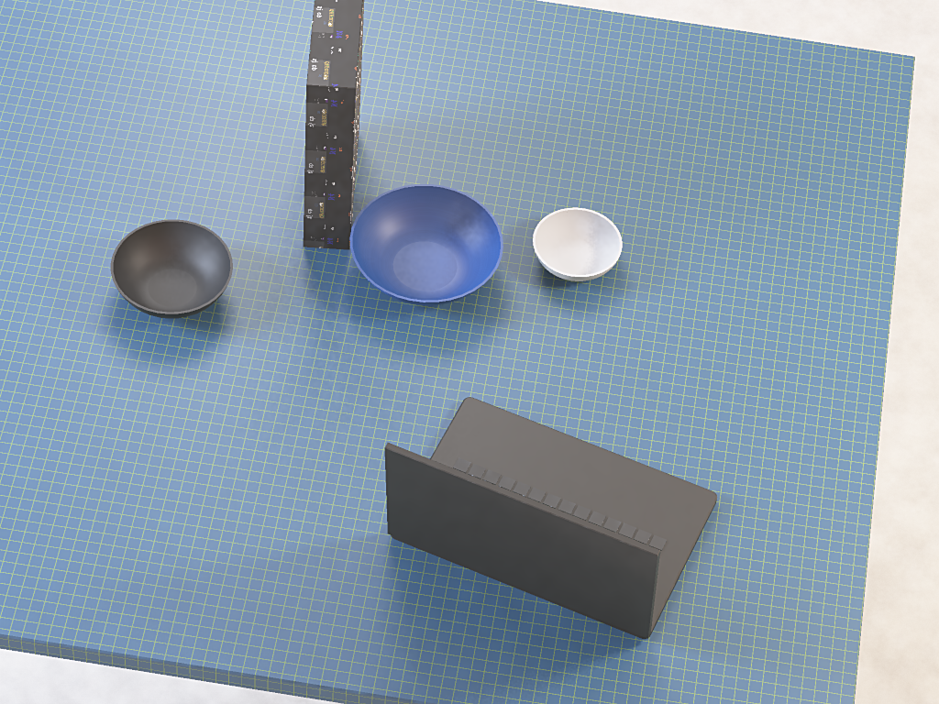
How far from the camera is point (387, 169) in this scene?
406.8 cm

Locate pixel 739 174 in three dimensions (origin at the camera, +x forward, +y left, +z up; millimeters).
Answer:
(4094, -341, 224)

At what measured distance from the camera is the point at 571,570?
11.802 feet

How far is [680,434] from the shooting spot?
151.17 inches

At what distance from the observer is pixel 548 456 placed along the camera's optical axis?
12.451 feet

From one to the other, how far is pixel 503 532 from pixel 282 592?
273 mm

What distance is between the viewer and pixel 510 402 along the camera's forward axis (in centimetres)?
385.5

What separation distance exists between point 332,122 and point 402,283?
25.3 cm

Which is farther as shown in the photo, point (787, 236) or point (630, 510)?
point (787, 236)

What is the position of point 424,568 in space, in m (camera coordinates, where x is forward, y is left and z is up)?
(3.704, 0.052, -0.248)

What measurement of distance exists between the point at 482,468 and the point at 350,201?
0.38 meters

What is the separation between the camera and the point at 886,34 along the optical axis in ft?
16.82

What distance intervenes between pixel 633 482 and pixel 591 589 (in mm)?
207

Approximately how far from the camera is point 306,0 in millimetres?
4238

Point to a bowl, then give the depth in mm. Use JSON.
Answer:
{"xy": [426, 244], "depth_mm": 3992}

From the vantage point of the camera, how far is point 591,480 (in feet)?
12.39

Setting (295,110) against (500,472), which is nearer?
(500,472)

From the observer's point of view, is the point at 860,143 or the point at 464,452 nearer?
the point at 464,452
